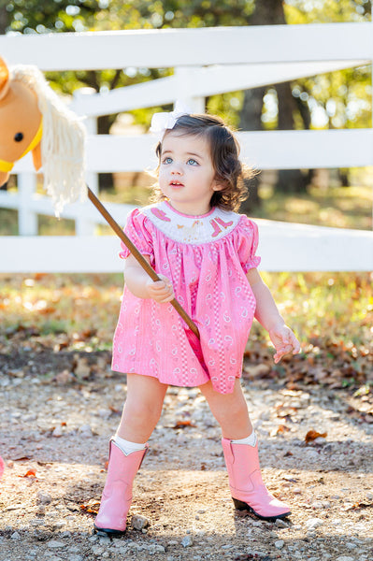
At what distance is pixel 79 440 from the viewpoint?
9.77 feet

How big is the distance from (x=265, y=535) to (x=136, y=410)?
57cm

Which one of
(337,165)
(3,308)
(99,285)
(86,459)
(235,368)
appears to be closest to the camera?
(235,368)

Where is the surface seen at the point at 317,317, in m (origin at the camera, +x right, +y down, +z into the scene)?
(0.87, 0.25, 4.46)

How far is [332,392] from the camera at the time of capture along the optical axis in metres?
3.54

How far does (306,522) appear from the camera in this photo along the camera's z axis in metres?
2.22

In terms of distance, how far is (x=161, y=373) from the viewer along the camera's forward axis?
2113mm

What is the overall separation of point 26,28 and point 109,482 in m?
16.1

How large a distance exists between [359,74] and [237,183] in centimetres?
2298

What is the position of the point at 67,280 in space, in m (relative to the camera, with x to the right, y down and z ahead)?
(-1.18, 0.00, 6.64)

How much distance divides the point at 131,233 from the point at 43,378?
5.90ft

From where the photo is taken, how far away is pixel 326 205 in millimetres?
14258

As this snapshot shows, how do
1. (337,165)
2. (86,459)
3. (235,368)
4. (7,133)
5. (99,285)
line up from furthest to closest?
(99,285) → (337,165) → (86,459) → (235,368) → (7,133)

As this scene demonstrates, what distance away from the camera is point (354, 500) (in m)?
2.37

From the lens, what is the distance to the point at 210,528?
2.17 metres

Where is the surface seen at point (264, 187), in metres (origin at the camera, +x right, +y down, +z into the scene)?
(2.17, -2.61, 18.80)

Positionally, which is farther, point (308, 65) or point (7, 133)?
point (308, 65)

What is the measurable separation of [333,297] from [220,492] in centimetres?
282

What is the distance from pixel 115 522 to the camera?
6.93ft

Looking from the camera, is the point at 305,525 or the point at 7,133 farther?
the point at 305,525

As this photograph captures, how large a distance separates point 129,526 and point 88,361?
6.07 ft

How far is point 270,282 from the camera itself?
18.7 ft

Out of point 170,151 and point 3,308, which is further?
point 3,308
